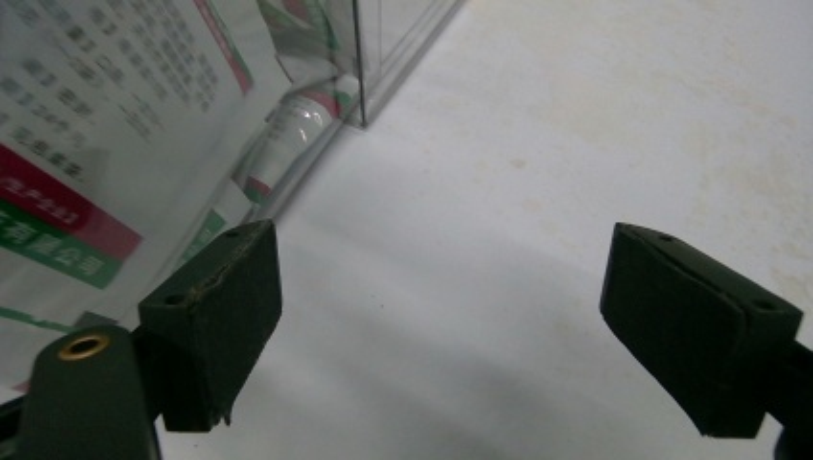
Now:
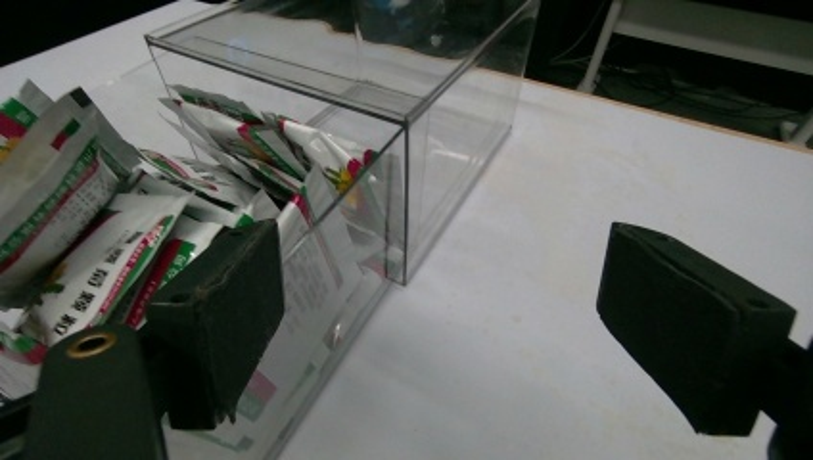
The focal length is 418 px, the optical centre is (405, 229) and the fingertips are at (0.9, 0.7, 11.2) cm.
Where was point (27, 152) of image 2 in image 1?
out of view
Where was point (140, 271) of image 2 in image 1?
out of view
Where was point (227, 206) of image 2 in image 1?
out of view
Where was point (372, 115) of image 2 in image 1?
out of view
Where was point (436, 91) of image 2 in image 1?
out of view
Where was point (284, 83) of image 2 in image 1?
out of view
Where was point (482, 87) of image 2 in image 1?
out of view
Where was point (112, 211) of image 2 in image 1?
out of view
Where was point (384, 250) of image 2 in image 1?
[333, 78]
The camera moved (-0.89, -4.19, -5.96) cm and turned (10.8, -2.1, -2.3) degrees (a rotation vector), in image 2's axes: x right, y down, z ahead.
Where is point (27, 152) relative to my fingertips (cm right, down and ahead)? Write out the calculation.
Match in image 1: out of view, so can't triangulate
Estimated depth ≈ 15.1 cm
Right of the camera = (x - centre x) × depth / focal length = (27 - 405) × 15.1 / 418 = -13.7 cm
Down from the camera = (y - centre y) × depth / focal length = (152 - 229) × 15.1 / 418 = -2.8 cm
From the fingertips = (right, down, depth) - fingertips = (-13.7, -2.8, 15.1) - (0.9, 0.7, 11.2) = (-14.6, -3.5, 3.9) cm
Between the fingers? no
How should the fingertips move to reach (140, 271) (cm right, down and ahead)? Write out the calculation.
Match in image 1: out of view, so can't triangulate
Estimated depth ≈ 14.4 cm
Right of the camera = (x - centre x) × depth / focal length = (140 - 405) × 14.4 / 418 = -9.1 cm
Down from the camera = (y - centre y) × depth / focal length = (271 - 229) × 14.4 / 418 = 1.4 cm
From the fingertips = (right, down, depth) - fingertips = (-9.1, 1.4, 14.4) - (0.9, 0.7, 11.2) = (-10.0, 0.7, 3.2) cm
Between the fingers? no
